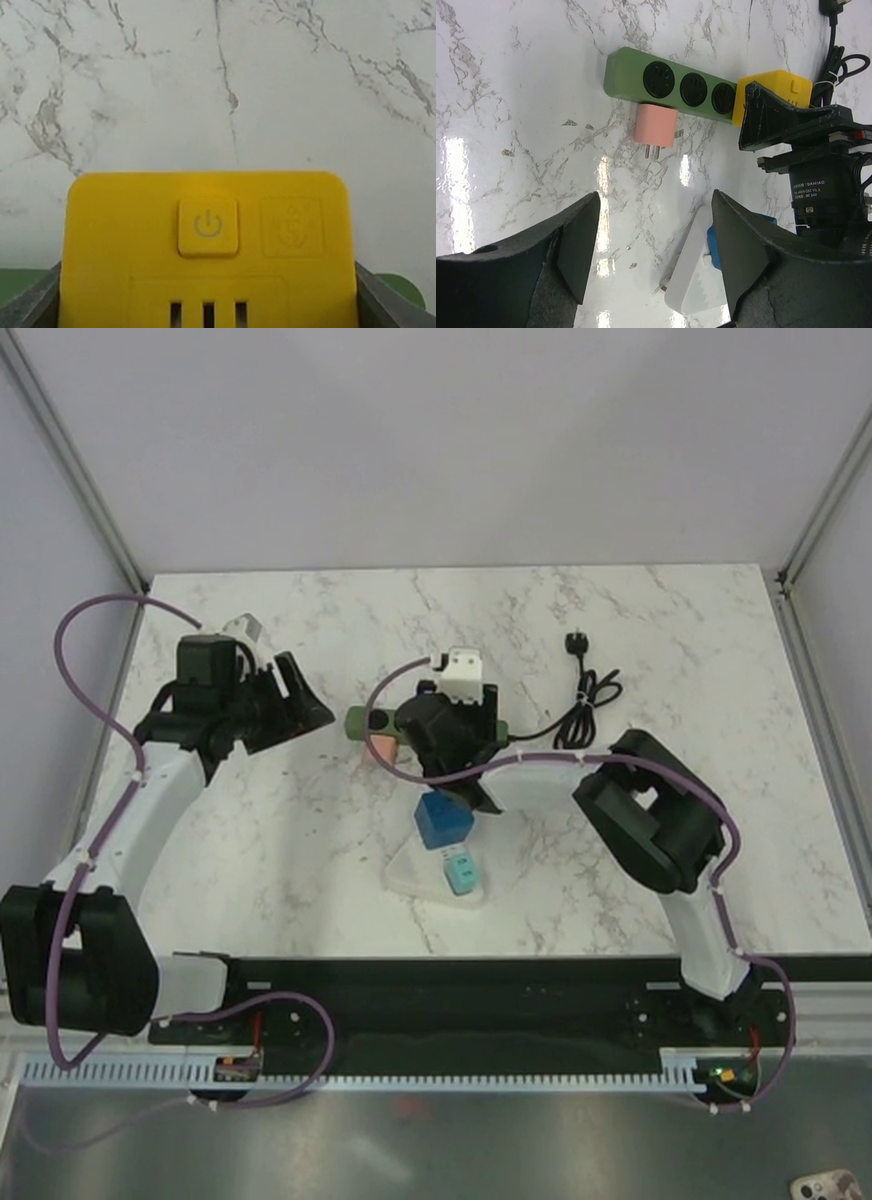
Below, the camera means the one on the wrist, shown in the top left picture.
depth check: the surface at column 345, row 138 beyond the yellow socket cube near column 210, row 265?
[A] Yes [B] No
A
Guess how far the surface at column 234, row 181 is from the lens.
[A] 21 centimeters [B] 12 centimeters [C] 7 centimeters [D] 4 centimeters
B
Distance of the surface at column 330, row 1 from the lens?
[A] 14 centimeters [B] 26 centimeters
B
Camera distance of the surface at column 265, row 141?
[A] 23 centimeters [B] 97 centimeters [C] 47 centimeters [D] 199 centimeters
A
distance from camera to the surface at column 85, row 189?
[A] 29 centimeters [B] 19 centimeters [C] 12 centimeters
C
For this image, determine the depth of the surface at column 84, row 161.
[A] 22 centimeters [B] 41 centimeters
A
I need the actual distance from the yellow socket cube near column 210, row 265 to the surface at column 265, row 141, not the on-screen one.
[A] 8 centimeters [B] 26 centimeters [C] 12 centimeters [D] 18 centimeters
C
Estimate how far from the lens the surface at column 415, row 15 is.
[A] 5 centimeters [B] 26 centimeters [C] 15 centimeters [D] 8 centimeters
B
